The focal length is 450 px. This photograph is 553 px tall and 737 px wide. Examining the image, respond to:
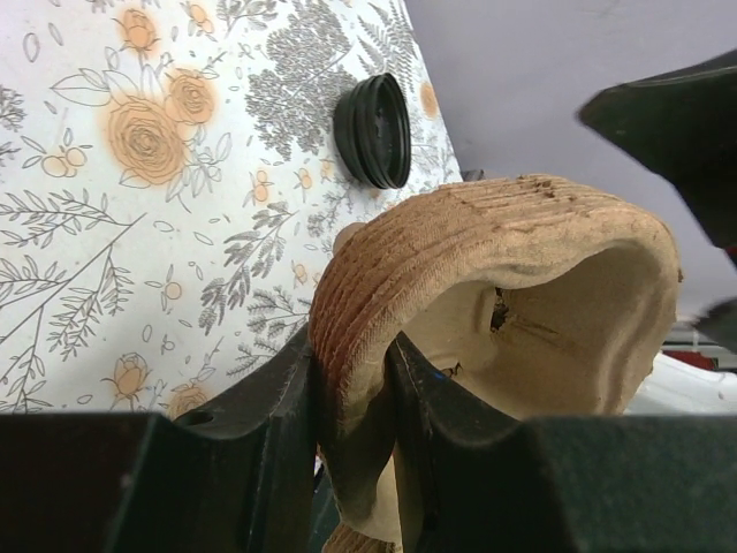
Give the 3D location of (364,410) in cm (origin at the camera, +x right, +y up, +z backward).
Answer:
(0.1, -3.1, -10.8)

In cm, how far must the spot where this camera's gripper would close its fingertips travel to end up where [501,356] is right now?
6.0

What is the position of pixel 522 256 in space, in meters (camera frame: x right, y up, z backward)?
(0.035, 0.005, -0.096)

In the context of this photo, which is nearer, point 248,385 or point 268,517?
point 268,517

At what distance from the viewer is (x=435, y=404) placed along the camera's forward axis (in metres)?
0.081

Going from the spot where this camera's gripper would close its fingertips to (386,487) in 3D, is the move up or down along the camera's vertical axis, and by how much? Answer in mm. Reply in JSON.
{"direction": "down", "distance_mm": 42}

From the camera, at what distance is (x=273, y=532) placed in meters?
0.071

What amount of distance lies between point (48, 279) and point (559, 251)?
0.640 ft

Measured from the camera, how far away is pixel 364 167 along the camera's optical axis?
355mm

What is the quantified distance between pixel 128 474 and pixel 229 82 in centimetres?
28.5

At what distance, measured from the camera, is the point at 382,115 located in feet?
1.244

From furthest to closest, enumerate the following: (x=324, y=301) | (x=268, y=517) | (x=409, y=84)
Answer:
1. (x=409, y=84)
2. (x=324, y=301)
3. (x=268, y=517)

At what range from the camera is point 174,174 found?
0.239m

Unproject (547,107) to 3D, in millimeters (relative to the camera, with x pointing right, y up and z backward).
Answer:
(226, 208, -538)

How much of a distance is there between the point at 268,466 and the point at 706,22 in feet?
1.888

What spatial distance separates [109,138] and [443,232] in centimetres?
18.6

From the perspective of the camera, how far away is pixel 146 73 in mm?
229

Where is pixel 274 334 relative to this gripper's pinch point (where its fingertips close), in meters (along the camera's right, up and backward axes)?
(-0.054, -0.017, -0.143)

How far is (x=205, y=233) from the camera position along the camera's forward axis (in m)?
0.253

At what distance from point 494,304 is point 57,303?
0.180m

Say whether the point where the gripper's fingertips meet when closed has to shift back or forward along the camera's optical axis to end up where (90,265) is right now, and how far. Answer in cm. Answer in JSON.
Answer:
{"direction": "forward", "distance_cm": 5.2}

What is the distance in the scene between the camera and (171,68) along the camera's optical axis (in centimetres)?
24.1

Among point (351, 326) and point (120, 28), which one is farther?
point (120, 28)

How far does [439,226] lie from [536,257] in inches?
0.86

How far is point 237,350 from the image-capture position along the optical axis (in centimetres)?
26.7

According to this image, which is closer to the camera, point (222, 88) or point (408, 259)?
point (408, 259)

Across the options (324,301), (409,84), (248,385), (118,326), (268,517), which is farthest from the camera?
(409,84)
